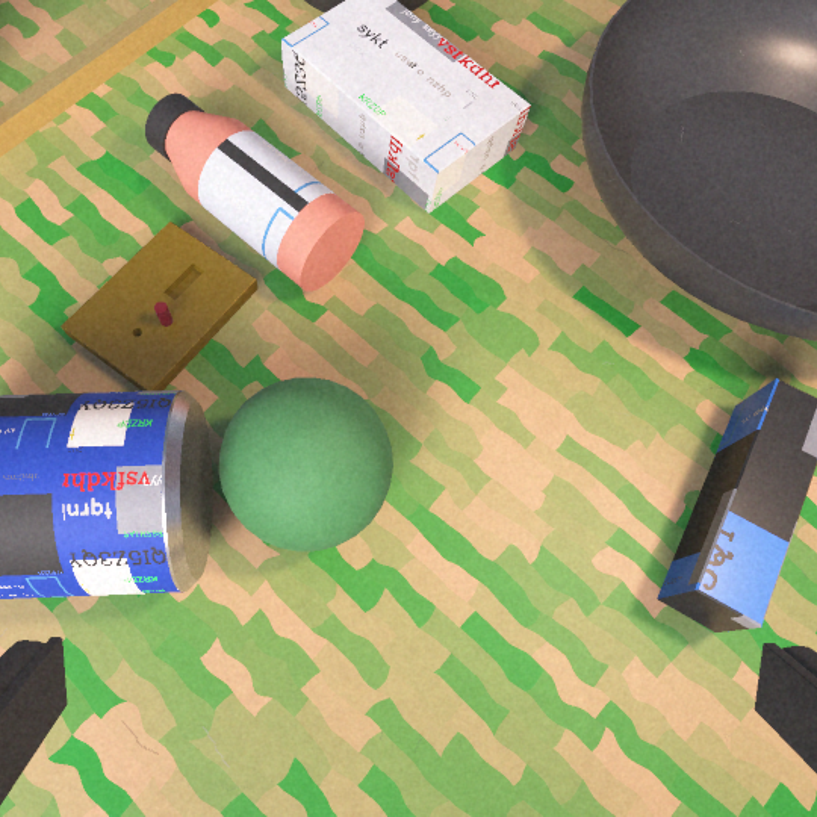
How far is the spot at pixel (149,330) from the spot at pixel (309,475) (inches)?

5.0 in

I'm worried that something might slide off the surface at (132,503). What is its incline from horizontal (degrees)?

21°

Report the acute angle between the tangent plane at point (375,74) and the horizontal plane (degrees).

0°

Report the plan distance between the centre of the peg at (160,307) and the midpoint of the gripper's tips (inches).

6.9 in

